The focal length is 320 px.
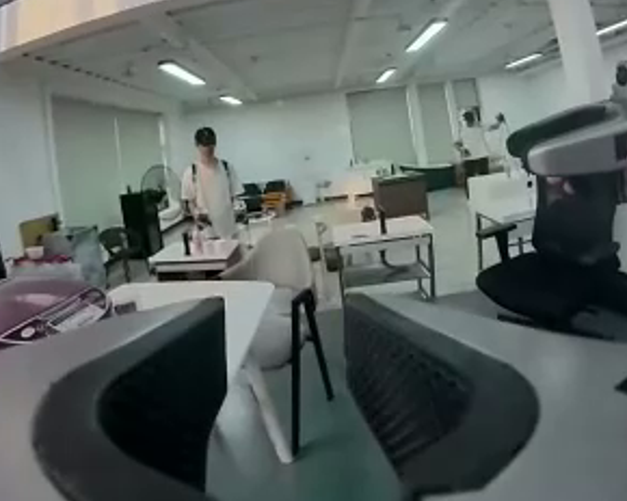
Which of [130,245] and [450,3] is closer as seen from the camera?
[450,3]

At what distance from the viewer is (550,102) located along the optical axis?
4522 mm

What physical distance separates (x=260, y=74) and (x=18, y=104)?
10.693 feet

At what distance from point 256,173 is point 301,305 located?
411.8 centimetres

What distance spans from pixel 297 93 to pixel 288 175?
4.305 ft

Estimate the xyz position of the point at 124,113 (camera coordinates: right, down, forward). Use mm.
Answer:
(-3248, -2173, 4657)

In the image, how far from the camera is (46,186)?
10.526 ft

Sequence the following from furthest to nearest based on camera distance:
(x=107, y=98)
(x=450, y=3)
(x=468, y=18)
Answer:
(x=107, y=98) > (x=468, y=18) > (x=450, y=3)

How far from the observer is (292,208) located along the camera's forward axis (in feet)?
17.008

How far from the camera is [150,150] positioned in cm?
533.7

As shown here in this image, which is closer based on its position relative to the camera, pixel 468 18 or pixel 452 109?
pixel 468 18

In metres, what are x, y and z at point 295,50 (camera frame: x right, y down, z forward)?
(-0.224, -2.748, 3.934)

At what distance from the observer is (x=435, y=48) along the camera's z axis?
4.003 metres

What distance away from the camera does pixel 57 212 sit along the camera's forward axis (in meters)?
3.425

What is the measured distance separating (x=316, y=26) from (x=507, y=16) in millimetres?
2573

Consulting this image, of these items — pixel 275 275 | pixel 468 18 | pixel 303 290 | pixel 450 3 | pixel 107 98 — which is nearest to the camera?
pixel 303 290

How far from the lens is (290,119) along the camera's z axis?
187.14 inches

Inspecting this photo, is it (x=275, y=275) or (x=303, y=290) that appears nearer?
(x=303, y=290)

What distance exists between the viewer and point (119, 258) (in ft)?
13.565

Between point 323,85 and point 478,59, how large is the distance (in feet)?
8.127

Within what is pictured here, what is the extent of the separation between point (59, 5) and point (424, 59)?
4.663 meters

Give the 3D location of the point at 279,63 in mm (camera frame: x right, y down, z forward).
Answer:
(-459, -2643, 4104)

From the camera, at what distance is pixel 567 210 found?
1.444 m
